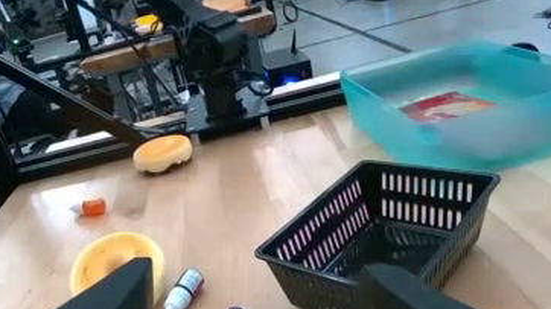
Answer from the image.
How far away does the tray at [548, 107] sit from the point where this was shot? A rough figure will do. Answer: Approximately 43 cm.
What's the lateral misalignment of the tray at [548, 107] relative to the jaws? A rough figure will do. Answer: Right: 29 cm.
